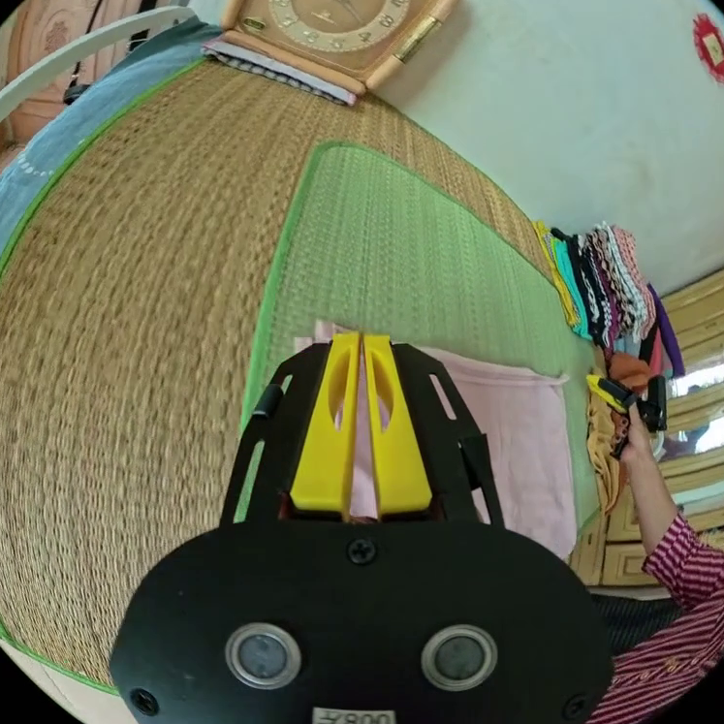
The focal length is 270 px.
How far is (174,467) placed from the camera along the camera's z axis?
16.2 centimetres

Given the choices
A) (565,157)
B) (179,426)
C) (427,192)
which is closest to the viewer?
(179,426)

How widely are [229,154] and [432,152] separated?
1.606 feet

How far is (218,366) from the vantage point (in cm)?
19.9

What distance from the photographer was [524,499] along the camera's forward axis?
35.7cm

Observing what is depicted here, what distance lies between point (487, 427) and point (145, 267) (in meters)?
0.432

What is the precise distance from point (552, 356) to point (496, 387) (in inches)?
12.79

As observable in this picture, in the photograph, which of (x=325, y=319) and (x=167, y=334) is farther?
(x=325, y=319)

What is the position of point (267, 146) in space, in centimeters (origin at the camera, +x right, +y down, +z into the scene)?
(-12.4, -27.8, 27.5)

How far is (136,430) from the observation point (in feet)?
0.503

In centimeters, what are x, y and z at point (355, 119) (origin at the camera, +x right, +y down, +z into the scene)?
(-1.3, -46.0, 39.4)

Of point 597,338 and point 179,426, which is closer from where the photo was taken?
point 179,426

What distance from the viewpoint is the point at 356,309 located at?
0.285 m

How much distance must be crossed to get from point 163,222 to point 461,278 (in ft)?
1.372

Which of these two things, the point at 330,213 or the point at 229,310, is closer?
the point at 229,310

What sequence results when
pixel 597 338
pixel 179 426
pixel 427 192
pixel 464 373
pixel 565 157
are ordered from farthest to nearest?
pixel 597 338, pixel 565 157, pixel 427 192, pixel 464 373, pixel 179 426

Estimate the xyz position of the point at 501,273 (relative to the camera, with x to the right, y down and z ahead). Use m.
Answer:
(0.296, -0.183, 0.514)

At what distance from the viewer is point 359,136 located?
38.3cm

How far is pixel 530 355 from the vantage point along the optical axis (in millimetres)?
498

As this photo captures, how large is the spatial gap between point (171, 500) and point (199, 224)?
238 mm

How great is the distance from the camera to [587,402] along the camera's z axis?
0.673 metres

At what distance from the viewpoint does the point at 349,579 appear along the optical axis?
4.4 centimetres

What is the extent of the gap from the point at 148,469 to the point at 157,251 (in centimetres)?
17.9
